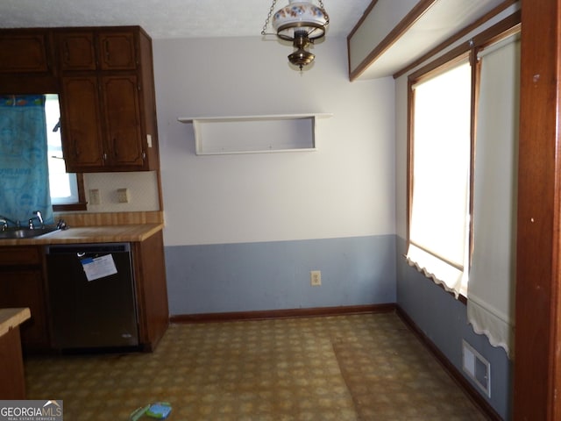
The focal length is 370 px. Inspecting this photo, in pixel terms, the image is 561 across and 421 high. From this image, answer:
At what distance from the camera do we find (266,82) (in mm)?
3074

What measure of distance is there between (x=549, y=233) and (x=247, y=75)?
2752 millimetres

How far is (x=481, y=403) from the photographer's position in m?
2.01

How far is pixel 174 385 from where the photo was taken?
2.35m

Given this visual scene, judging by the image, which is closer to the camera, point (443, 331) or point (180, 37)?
point (443, 331)

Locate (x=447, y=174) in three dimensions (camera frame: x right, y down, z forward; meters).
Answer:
(1.01, -0.22, 2.25)

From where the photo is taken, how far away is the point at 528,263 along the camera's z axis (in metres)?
0.75

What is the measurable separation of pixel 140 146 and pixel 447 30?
2.19m

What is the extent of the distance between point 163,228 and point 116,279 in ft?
2.25

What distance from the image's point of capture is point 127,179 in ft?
10.2

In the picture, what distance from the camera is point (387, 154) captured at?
10.5 ft

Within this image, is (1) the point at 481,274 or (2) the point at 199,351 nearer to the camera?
(1) the point at 481,274

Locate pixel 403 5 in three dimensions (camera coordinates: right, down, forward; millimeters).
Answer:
(633, -1053, 1908)

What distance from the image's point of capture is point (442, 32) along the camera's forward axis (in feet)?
6.70

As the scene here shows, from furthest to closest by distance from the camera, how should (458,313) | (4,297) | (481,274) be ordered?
(4,297)
(458,313)
(481,274)

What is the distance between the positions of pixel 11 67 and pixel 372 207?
303cm

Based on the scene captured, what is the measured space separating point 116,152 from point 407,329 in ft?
8.79

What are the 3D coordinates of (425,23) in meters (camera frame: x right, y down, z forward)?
(0.74, -0.95, 1.89)

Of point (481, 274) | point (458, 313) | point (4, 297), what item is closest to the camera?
point (481, 274)

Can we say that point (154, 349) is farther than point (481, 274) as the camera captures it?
Yes

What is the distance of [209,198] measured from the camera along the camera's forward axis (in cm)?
315

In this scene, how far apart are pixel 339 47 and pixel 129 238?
222 cm

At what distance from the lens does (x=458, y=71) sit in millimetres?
2115
